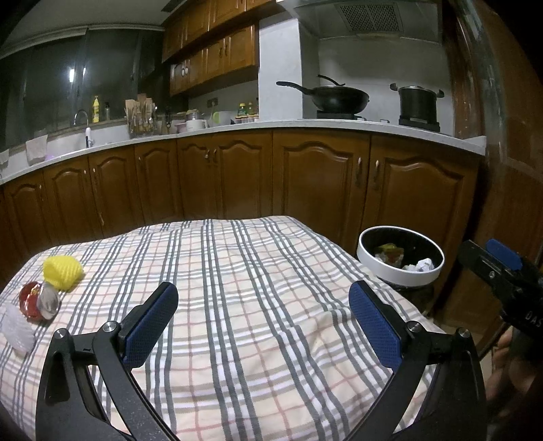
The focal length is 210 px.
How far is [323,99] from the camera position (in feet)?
2.842

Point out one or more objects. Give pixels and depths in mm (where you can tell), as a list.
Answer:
- tap (88, 137)
- white counter (339, 127): 690 mm
- yellow foam net (62, 272)
- red crumpled wrapper (37, 301)
- white foam net (16, 328)
- black pot (417, 101): 620 mm

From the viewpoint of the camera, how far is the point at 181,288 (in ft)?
0.996

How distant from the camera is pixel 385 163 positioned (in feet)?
2.137

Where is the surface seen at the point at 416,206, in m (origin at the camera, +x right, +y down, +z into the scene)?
(0.567, -0.062, 0.617)

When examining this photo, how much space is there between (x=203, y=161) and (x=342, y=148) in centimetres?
89.0

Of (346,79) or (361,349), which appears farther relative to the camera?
(346,79)

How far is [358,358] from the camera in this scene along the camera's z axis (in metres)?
0.180

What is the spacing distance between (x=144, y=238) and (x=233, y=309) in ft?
1.044

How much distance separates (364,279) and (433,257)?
0.210m

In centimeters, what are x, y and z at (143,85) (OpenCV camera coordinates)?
(-123.9, -142.2, 156.4)

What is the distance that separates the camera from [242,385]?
0.159 metres

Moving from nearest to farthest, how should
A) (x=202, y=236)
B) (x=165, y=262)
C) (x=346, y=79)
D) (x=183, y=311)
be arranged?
(x=183, y=311)
(x=165, y=262)
(x=202, y=236)
(x=346, y=79)

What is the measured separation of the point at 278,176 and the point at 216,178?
0.466 metres

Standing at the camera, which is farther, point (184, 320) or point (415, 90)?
point (415, 90)

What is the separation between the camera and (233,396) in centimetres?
14.7

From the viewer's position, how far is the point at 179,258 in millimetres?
384

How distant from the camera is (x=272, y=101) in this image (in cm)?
117.0
